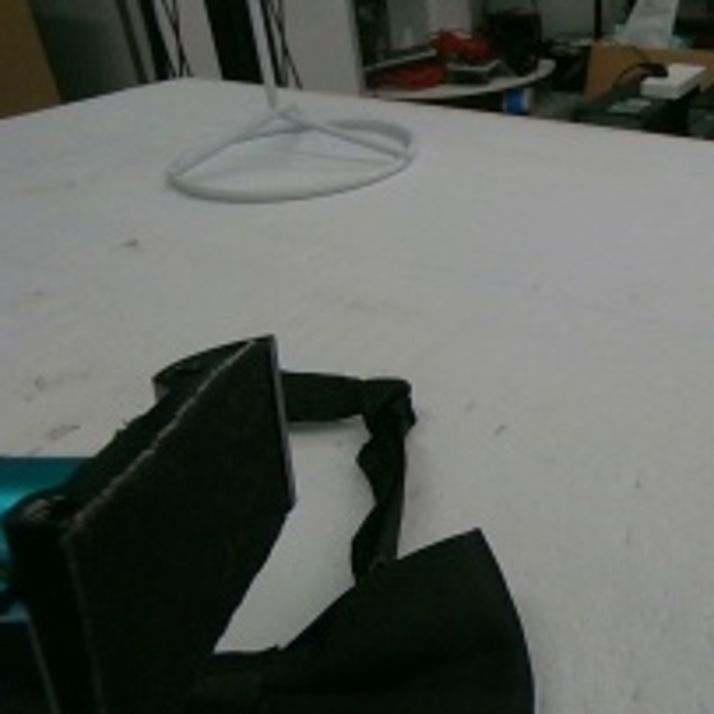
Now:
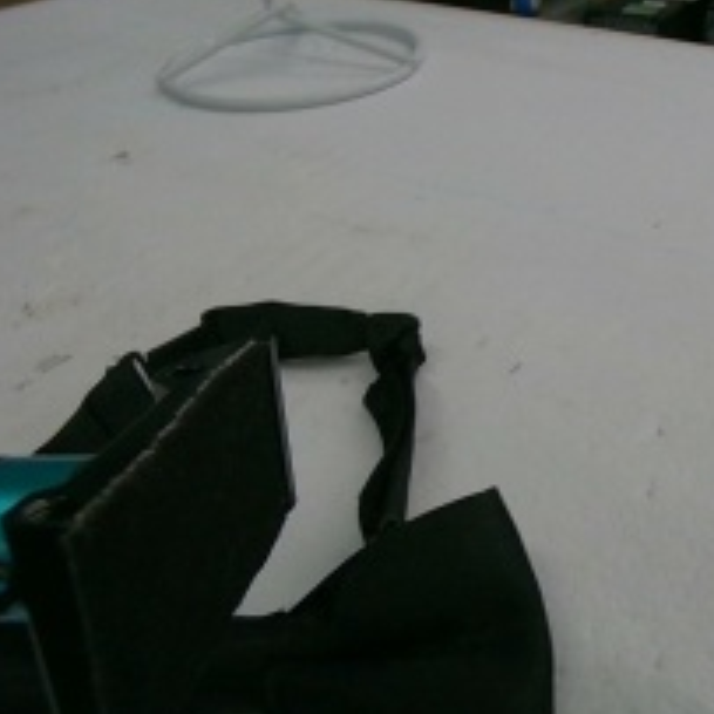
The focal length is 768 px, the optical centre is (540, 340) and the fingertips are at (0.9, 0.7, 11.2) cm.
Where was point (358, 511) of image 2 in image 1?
[351, 555]
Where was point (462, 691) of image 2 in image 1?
out of view
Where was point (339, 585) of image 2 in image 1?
[331, 620]
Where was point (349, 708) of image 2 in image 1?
out of view
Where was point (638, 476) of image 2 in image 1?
[616, 524]
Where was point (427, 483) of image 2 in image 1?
[416, 533]
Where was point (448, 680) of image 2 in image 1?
[434, 707]
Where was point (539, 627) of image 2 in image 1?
[521, 661]
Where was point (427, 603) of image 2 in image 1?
[414, 634]
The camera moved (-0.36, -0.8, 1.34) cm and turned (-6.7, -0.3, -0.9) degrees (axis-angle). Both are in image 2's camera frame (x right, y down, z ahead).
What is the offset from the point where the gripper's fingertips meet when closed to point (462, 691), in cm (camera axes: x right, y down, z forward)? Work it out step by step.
Match in image 1: out of view, so can't triangulate
Estimated depth: about 12.1 cm
Right of the camera = (x - centre x) * depth / focal length = (462 - 540) * 12.1 / 768 = -1.2 cm
Down from the camera = (y - centre y) * depth / focal length = (691 - 340) * 12.1 / 768 = 5.5 cm
From the fingertips = (right, down, depth) - fingertips = (-1.2, 5.5, 12.1) - (0.9, 0.7, 11.2) = (-2.1, 4.8, 0.9) cm
Is that point where the fingertips would close? no
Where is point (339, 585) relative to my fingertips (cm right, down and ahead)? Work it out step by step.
Match in image 1: (331, 620)
Lens distortion: small
Without the rotation = (331, 620) rotated by (6.7, 0.3, 0.9) degrees = (339, 519)
Parallax in y = 519 - 585 = -66 px
Pixels from centre = 519 - 340 = 179 px
Depth = (focal length * move down - pixels from centre * move ahead) / parallax = (768 * (-0.8) - 179 * 1.34) / (-66) = (-614.4 - 239.86) / (-66) = -854.26 / (-66) = 12.9 cm
Right of the camera = (x - centre x) * depth / focal length = (339 - 540) * 12.9 / 768 = -3.4 cm
Down from the camera = (y - centre y) * depth / focal length = (585 - 340) * 12.9 / 768 = 4.1 cm
From the fingertips = (right, down, depth) - fingertips = (-3.4, 4.1, 12.9) - (0.9, 0.7, 11.2) = (-4.3, 3.4, 1.7) cm
Is that point where the fingertips would close? no
